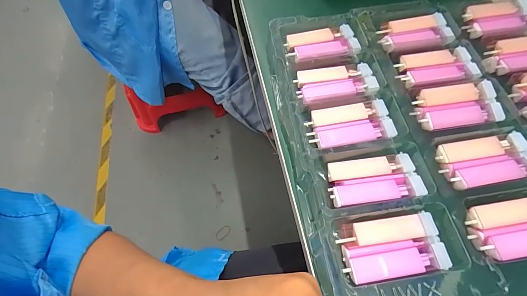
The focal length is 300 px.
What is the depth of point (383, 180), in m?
0.236
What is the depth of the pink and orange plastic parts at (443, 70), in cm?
29.8
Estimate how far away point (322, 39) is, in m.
0.312
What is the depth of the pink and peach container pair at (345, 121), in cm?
27.0
